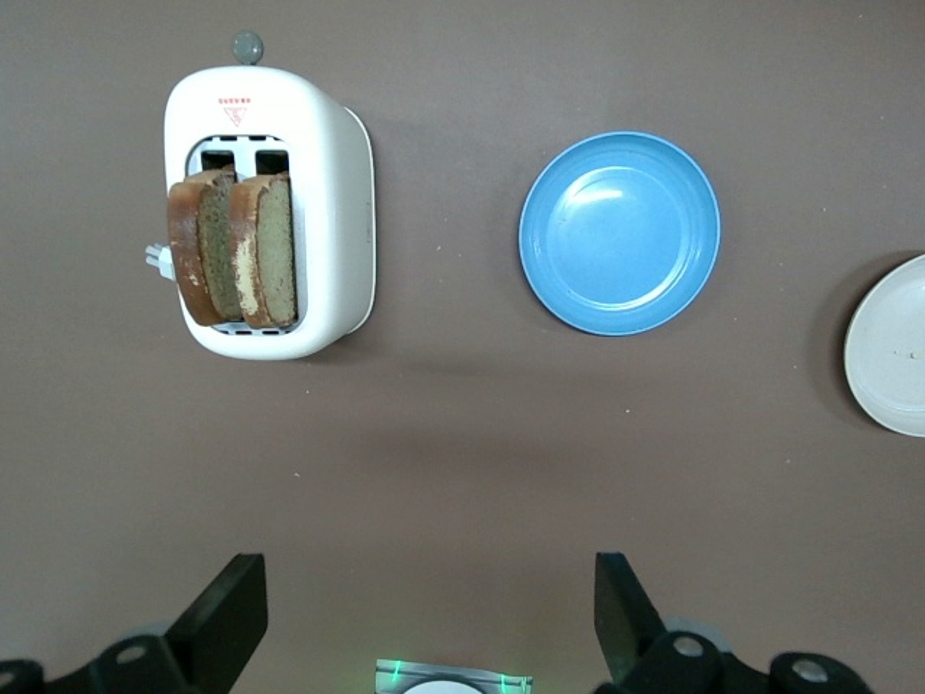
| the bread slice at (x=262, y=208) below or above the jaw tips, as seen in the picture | above |
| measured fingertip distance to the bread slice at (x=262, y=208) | 11.4in |
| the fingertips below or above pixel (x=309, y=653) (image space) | above |
